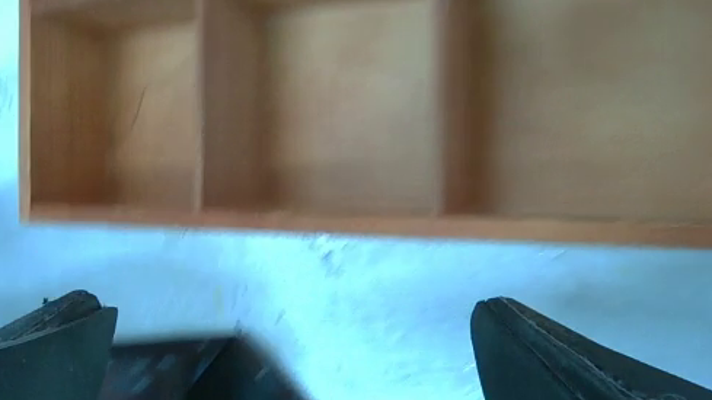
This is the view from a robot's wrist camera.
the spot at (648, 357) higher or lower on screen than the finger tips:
lower
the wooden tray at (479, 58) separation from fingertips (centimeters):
13
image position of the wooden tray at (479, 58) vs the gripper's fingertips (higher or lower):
higher
